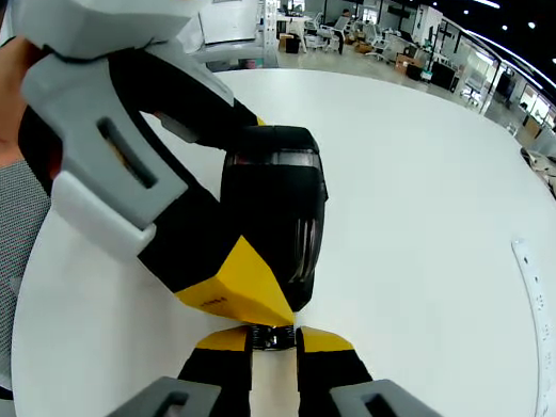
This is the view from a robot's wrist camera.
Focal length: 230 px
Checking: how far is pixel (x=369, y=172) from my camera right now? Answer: 21.7 cm.
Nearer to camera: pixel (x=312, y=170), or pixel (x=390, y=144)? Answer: Pixel (x=312, y=170).
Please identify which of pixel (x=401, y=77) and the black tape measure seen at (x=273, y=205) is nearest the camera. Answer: The black tape measure seen at (x=273, y=205).
